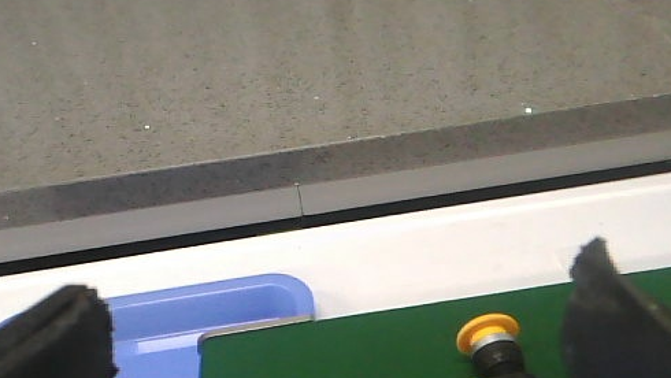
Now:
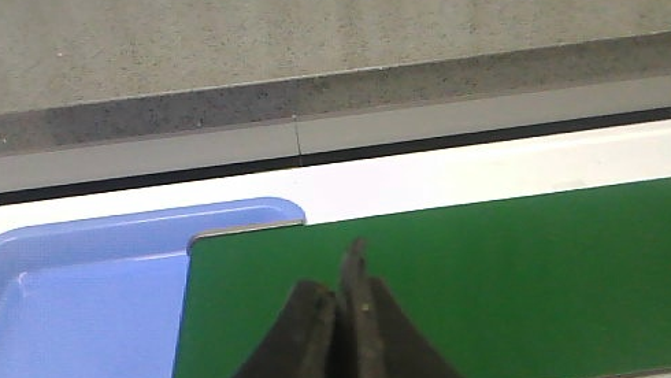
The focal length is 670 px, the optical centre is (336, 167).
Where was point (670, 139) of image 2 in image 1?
[670, 195]
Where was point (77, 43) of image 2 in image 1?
[74, 103]
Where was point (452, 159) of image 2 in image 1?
[455, 219]
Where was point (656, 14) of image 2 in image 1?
[657, 72]
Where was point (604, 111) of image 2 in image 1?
[605, 166]
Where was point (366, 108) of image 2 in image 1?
[368, 173]
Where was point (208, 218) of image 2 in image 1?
[216, 299]
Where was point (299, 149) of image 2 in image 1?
[302, 211]
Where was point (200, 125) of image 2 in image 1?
[203, 195]
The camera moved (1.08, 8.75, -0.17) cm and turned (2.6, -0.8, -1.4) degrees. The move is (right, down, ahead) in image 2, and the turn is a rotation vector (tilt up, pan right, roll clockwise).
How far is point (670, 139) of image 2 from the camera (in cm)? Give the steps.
In image 1: (670, 195)
Lens distortion: small
Corrected for the turn = (670, 195) rotated by (-2.6, 0.8, 1.4) degrees = (682, 234)
Parallax in y = 234 - 139 = 95 px
Pixels from centre = 234 - 167 = 67 px
Depth = (focal length * move down - pixels from centre * move ahead) / parallax = (670 * 8.75 - 67 * (-0.17)) / 95 = (5862.5 - (-11.39)) / 95 = 5873.89 / 95 = 61.8 cm
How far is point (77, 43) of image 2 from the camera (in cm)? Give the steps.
In image 1: (74, 103)
Lens distortion: small
Corrected for the turn = (74, 103) rotated by (-2.6, 0.8, 1.4) degrees = (87, 128)
Parallax in y = 128 - 43 = 85 px
Pixels from centre = 128 - 167 = -39 px
Depth = (focal length * move down - pixels from centre * move ahead) / parallax = (670 * 8.75 - (-39) * (-0.17)) / 85 = (5862.5 - 6.63) / 85 = 5855.87 / 85 = 68.9 cm
